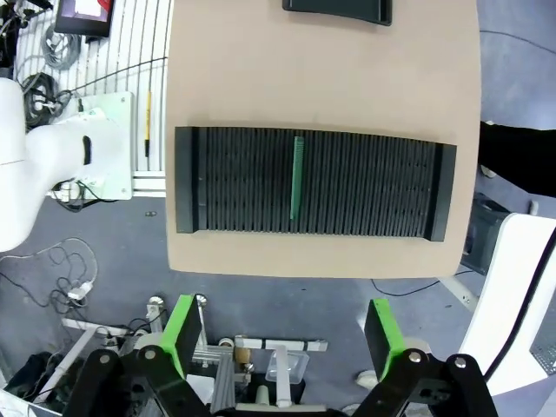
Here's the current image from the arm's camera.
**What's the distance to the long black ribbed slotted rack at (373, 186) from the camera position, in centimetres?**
Approx. 52.0 cm

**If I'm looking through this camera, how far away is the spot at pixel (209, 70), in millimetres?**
Approx. 484 mm

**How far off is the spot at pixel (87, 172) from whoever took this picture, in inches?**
Approx. 21.2 in

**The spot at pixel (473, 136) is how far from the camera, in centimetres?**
Approx. 51.5 cm

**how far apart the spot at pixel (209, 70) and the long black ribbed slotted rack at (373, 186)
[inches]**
Approx. 13.7 in

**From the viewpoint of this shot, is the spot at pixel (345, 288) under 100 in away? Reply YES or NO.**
YES

